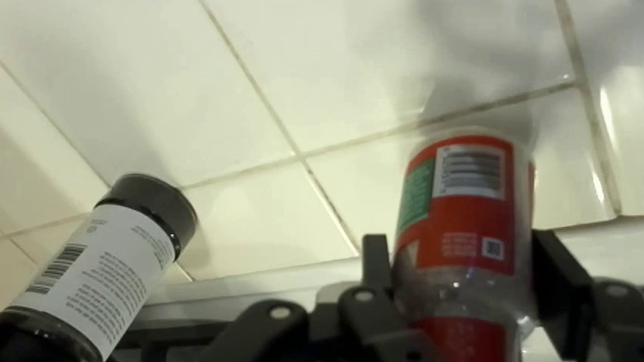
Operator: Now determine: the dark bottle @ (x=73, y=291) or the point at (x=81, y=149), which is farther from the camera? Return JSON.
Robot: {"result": "point at (x=81, y=149)"}
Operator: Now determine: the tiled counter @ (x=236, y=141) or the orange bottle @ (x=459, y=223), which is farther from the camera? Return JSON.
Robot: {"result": "tiled counter"}
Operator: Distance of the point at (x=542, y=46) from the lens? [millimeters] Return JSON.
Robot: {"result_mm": 174}
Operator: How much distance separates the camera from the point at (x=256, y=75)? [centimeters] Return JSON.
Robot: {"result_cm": 21.6}
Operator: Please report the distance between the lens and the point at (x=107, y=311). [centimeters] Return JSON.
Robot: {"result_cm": 22.9}
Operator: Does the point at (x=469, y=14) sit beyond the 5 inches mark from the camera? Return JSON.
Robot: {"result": true}
